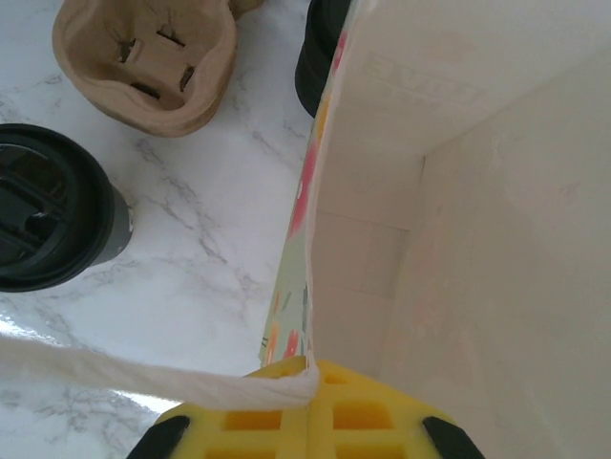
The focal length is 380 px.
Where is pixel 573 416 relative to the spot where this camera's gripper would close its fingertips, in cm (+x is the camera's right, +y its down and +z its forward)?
(12.2, 4.8, 7.7)

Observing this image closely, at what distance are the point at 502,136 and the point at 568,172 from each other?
0.059m

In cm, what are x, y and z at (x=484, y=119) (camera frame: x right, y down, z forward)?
(12.6, -8.0, 26.3)

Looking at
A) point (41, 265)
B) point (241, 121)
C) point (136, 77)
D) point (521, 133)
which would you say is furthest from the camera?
point (241, 121)

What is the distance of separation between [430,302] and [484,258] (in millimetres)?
61

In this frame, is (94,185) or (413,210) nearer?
(94,185)

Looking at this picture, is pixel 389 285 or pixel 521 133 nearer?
pixel 521 133

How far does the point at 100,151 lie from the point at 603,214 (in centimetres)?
34.0

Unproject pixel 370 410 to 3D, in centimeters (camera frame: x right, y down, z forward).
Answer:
(1.2, 3.4, 7.1)

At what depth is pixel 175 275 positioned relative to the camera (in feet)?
1.019

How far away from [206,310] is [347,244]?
0.433 feet

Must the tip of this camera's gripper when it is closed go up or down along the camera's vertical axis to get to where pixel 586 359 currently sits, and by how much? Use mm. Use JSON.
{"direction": "down", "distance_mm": 22}

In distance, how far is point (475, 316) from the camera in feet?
0.778

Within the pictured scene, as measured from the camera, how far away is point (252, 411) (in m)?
0.071

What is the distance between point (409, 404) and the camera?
68 mm

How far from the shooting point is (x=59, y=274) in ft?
0.646

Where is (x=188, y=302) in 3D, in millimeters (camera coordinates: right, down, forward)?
(-97, 58, 311)

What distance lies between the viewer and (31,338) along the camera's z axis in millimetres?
289

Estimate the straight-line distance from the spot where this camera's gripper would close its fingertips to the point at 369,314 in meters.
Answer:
0.244

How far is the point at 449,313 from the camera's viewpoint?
261 millimetres

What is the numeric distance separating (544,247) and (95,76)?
30.0 cm

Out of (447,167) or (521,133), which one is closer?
(521,133)

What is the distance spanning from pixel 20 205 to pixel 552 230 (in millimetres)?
272

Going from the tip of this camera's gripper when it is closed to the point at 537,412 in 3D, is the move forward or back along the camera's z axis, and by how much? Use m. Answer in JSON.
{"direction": "forward", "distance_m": 0.093}

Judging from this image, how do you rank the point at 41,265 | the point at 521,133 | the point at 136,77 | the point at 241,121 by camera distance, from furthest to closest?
the point at 241,121 > the point at 136,77 > the point at 521,133 > the point at 41,265

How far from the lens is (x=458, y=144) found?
0.288 meters

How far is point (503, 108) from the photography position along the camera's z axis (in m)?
0.247
